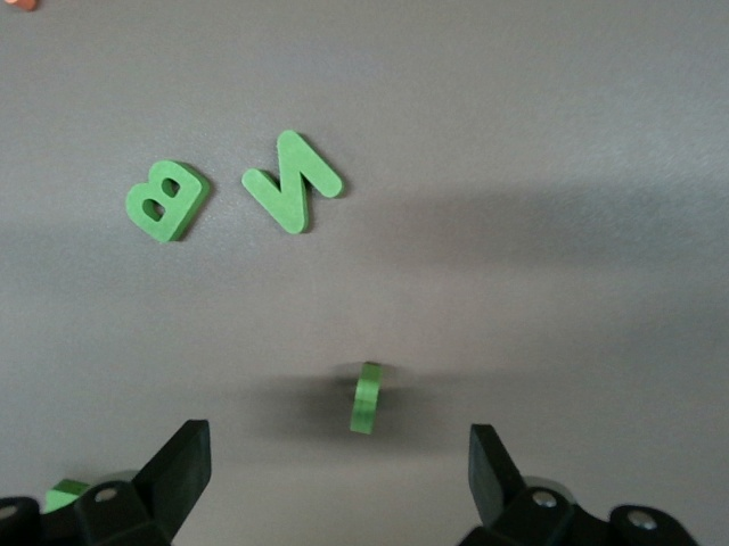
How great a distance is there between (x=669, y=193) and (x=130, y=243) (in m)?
0.217

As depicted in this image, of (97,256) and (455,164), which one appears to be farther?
(97,256)

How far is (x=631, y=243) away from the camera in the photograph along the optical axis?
16.9cm

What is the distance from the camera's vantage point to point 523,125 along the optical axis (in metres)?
0.166

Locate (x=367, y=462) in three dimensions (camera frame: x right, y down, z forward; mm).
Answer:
(0, 81, 193)

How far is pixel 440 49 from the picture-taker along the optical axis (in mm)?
165

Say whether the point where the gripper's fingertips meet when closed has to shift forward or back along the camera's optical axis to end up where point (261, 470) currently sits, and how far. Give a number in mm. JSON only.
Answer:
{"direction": "forward", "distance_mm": 35}

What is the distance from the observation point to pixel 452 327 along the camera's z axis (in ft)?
0.591

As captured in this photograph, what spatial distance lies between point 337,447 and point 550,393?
0.093 meters

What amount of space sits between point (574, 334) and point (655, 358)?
33 millimetres

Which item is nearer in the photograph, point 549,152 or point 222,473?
point 549,152

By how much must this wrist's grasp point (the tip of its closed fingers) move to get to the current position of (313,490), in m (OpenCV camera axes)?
(-0.014, 0.034, 0.033)

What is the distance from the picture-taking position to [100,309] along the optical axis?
0.195 meters

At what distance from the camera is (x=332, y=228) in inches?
7.05

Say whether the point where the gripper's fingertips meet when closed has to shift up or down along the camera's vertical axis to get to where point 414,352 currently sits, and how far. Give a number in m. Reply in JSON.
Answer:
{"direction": "up", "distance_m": 0.031}

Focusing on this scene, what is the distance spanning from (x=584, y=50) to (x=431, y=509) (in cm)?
19.5

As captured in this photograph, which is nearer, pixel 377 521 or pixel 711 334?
pixel 711 334

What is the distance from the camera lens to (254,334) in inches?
7.45

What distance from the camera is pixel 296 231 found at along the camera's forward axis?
173mm

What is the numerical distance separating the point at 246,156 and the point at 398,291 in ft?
0.270

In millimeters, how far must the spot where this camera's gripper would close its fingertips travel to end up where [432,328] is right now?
58

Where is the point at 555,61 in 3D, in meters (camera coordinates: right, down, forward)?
(0.069, -0.080, 0.161)

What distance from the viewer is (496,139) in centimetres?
16.8

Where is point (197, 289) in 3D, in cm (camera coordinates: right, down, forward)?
(-7.3, 0.5, 18.9)

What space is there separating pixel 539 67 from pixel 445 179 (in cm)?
5.2
